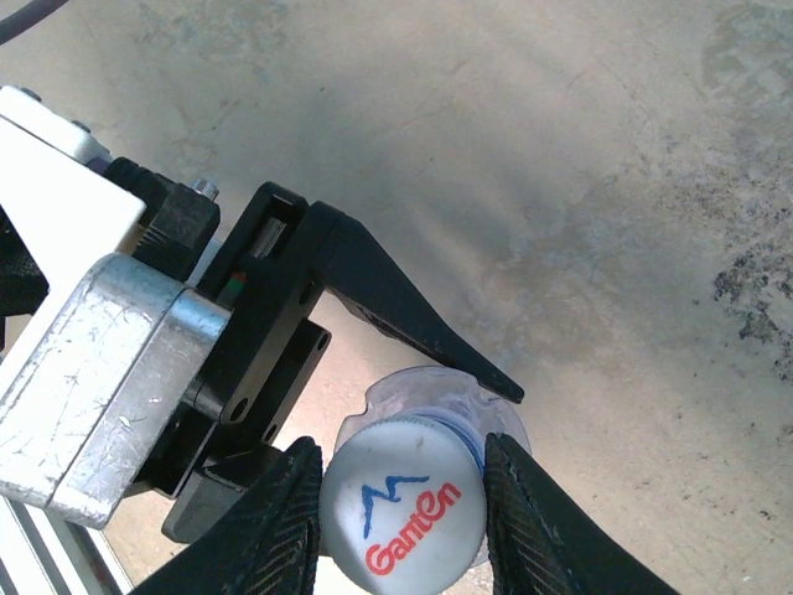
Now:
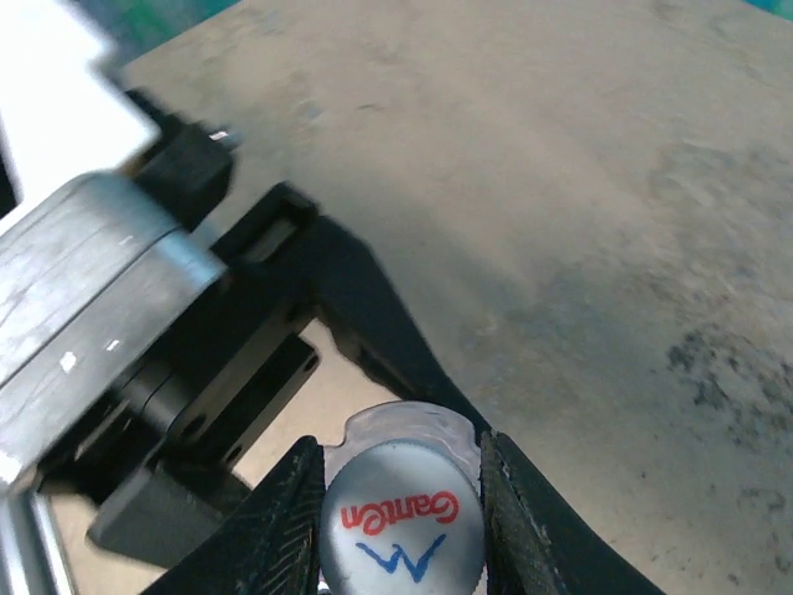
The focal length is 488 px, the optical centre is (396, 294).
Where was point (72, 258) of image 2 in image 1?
moved
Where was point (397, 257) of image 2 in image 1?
[401, 177]
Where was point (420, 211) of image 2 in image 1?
[425, 116]
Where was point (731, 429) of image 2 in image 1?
[778, 364]
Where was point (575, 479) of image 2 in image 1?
[607, 422]
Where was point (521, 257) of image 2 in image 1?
[546, 170]
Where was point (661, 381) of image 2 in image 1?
[704, 313]
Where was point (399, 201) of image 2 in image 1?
[399, 104]
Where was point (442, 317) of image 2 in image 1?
[459, 250]
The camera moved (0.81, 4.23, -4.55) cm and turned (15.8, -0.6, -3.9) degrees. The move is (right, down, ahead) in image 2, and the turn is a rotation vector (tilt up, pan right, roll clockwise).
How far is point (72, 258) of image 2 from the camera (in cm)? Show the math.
Same point in image 1: it moved, so can't triangulate
Estimated depth ≈ 6.3 cm
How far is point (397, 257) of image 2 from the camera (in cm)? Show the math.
Same point in image 1: (401, 177)
Lens distortion: small
Without the rotation = (401, 177) rotated by (-15.8, 0.6, 3.9) degrees = (409, 314)
Parallax in y = 314 − 257 = 57 px
Pixels from centre = 314 − 294 = 20 px
Depth = (focal length × move down − pixels from centre × move ahead) / parallax = (488 × 4.23 − 20 × (-4.55)) / 57 = (2064.24 − (-91)) / 57 = 2155.24 / 57 = 37.8 cm
